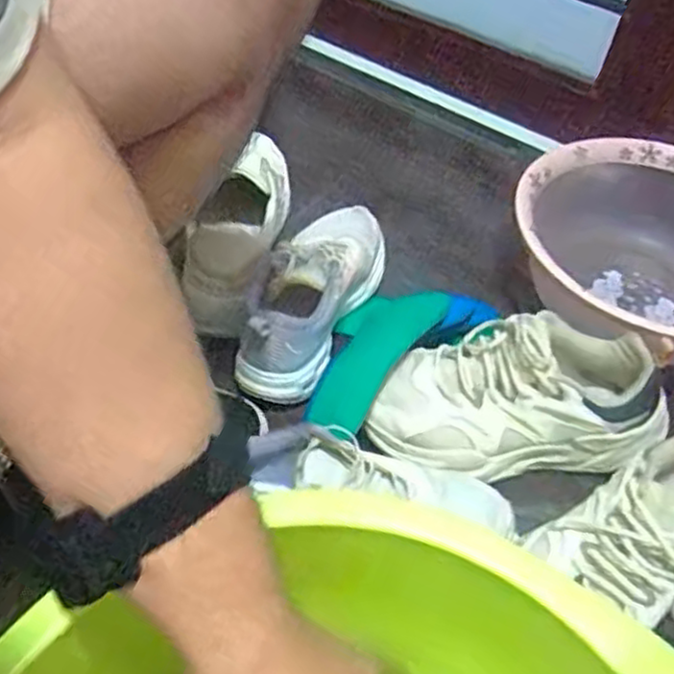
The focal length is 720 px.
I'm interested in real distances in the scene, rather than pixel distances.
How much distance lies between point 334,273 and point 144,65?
0.351 meters

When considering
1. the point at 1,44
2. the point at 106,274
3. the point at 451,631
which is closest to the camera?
the point at 1,44

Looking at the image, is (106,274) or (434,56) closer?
(106,274)

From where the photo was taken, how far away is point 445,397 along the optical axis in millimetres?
637

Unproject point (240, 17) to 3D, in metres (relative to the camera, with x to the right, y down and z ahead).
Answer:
(-0.048, -0.157, 0.345)

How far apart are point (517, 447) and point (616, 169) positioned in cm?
40.5

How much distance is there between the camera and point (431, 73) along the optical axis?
1051mm

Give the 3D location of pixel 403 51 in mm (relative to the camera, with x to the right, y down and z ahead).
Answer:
(98, -423, 1049)

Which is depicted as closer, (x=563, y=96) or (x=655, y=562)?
(x=655, y=562)

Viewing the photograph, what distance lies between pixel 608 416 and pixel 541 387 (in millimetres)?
68

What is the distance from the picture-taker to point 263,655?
0.918ft

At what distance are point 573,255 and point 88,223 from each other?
749 mm

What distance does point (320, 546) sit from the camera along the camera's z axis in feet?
1.596

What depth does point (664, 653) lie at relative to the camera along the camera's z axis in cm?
38.8

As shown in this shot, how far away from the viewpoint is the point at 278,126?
930mm

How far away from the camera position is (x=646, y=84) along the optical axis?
857 millimetres

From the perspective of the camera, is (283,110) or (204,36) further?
(283,110)

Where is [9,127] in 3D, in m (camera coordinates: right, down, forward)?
(-0.106, -0.068, 0.225)

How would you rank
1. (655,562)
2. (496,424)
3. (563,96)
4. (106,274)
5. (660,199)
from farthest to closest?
1. (563,96)
2. (660,199)
3. (496,424)
4. (655,562)
5. (106,274)

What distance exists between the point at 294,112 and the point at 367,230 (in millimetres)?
277

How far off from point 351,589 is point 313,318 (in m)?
0.242

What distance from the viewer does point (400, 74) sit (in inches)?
40.37

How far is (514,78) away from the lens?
0.973 m
